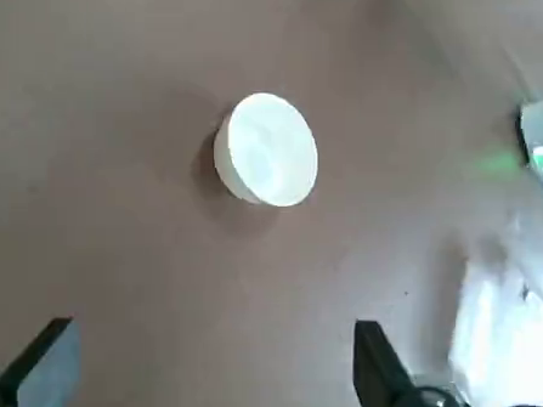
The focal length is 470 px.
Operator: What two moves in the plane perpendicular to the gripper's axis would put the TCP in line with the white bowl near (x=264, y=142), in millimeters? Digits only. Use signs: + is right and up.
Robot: [+25, +38]
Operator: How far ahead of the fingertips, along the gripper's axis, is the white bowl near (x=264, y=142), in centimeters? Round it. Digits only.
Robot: 39
